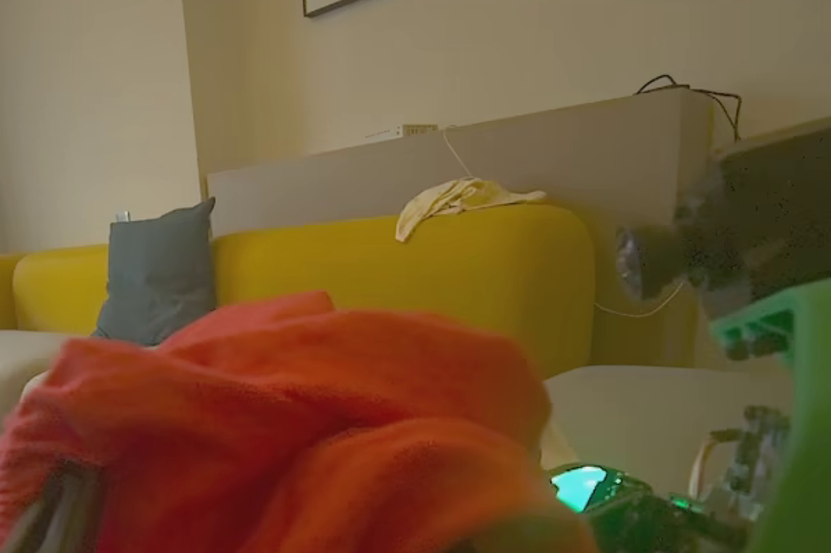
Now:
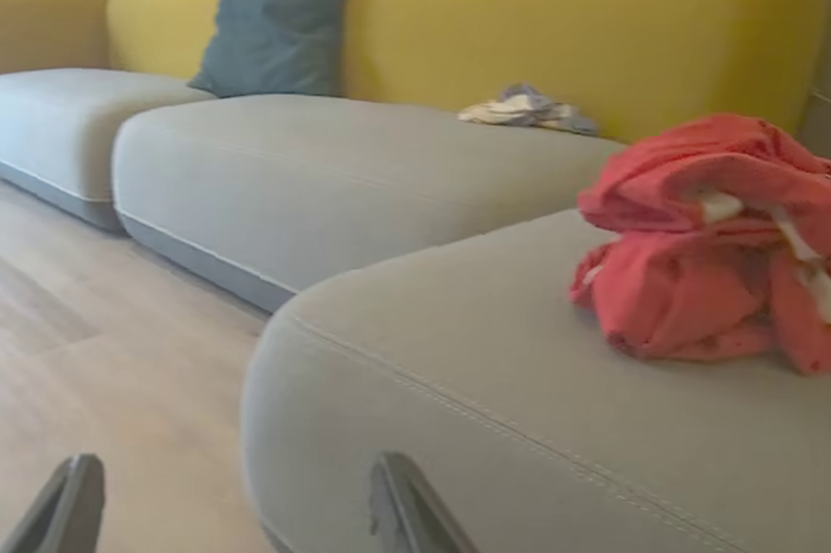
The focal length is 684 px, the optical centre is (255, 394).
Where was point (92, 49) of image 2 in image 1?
[1, 313]
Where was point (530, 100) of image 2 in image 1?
hidden
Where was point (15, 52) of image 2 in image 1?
out of view
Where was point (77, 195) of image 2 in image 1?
out of view
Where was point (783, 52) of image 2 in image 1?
[562, 283]
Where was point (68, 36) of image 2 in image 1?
out of view
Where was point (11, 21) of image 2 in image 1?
out of view
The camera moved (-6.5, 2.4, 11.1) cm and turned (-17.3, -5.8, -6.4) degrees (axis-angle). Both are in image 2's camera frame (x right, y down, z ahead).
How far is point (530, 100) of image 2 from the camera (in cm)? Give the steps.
Match in image 1: hidden, so can't triangulate
Depth ≈ 121.0 cm
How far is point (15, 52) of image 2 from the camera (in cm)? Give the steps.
Match in image 1: out of view, so can't triangulate
Depth ≈ 241.1 cm
